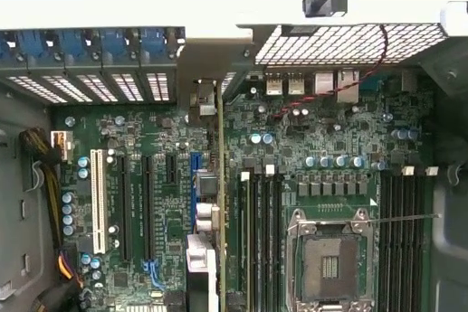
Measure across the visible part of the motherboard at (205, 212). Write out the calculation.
Real size ≈ 31.4 cm
Edge pixels: (62, 207), (428, 221)
Size in pixels = √((428 - 62)² + (221 - 207)²) = 366 px
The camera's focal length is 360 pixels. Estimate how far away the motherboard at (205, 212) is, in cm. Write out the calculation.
Depth = focal length × real size / size in pixels = 360 × 31.4 / 366 = 30.9 cm
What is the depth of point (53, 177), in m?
0.282
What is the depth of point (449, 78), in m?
0.237
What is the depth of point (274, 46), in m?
0.223
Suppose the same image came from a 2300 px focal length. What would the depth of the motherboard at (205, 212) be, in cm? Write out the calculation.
Depth = focal length × real size / size in pixels = 2300 × 31.4 / 366 = 197.3 cm
